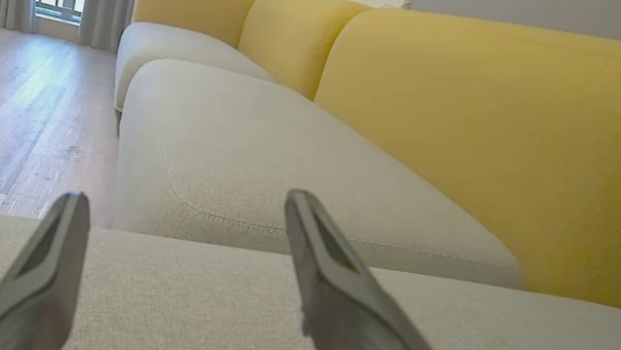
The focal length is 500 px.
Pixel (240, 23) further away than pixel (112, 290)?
yep
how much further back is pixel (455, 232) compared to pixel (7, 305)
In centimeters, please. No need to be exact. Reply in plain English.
The depth gap between pixel (7, 305) and the farther pixel (455, 232) is 72 centimeters.
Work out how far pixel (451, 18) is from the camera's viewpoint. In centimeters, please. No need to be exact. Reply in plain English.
The camera is separated from pixel (451, 18) by 130 centimeters.
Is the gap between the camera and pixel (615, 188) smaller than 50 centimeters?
nope
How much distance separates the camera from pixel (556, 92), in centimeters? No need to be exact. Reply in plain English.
Seen from the camera, pixel (556, 92) lies at a depth of 91 centimeters.
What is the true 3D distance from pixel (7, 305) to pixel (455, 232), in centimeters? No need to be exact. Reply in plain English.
Between pixel (7, 305) and pixel (455, 232), the distance is 77 centimeters.
